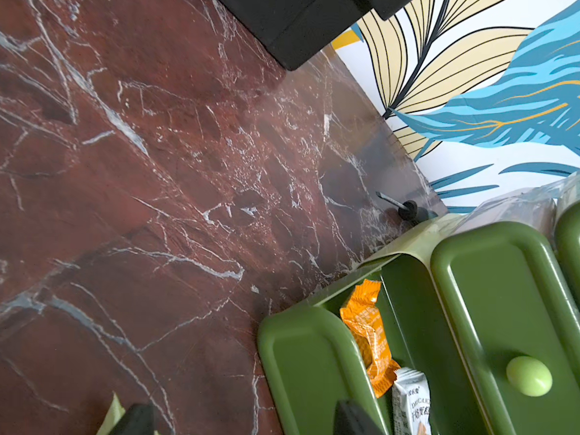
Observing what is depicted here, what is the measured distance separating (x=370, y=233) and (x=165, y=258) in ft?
0.903

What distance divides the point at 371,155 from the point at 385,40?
162mm

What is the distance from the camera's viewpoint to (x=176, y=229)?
20.0 centimetres

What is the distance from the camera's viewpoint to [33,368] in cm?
12.3

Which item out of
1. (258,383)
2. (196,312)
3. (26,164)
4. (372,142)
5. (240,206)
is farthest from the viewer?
(372,142)

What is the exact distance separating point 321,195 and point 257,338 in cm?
17.0

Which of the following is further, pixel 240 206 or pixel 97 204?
pixel 240 206

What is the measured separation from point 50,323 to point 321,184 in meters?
0.272

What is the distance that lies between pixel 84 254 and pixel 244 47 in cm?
25.1

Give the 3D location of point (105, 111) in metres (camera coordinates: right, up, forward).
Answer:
(-0.111, 0.060, 0.186)

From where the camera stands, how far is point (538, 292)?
0.250m

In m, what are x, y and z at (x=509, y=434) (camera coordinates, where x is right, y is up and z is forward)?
(0.163, -0.155, 0.273)

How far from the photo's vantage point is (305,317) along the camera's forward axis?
0.201 meters

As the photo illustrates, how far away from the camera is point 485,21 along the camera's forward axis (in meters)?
0.485

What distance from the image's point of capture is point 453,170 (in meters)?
0.664

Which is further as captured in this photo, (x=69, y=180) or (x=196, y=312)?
(x=196, y=312)

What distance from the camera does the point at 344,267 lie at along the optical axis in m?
0.339

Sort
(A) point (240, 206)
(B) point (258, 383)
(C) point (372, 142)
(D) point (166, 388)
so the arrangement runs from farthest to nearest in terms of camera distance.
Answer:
(C) point (372, 142) > (A) point (240, 206) > (B) point (258, 383) > (D) point (166, 388)

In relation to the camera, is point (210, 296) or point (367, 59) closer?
point (210, 296)

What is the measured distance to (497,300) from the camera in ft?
0.864

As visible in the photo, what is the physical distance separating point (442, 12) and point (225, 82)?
1.148 ft

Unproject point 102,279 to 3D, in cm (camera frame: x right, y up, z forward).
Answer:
(-9.6, -3.0, 15.6)

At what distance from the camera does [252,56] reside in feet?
1.091
